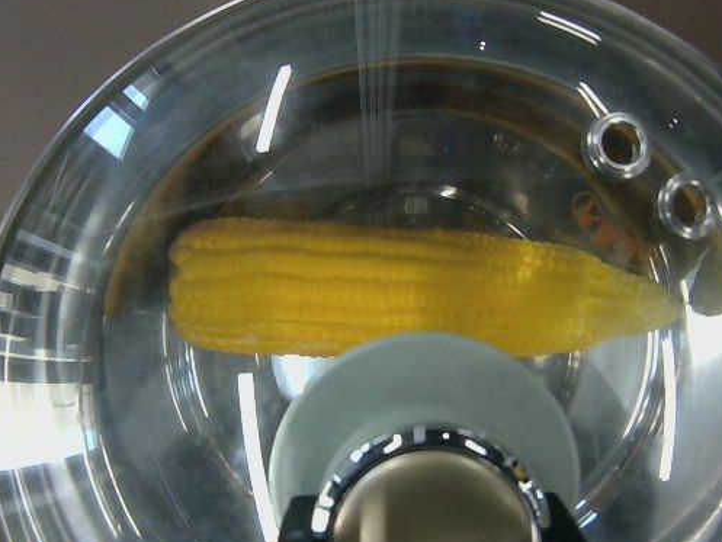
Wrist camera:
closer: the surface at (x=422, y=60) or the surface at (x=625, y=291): The surface at (x=422, y=60)
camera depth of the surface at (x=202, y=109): 188mm
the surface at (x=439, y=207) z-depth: 257mm
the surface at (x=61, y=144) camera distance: 173mm
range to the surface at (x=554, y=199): 242mm
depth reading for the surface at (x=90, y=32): 313mm
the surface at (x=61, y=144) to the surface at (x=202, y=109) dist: 38mm
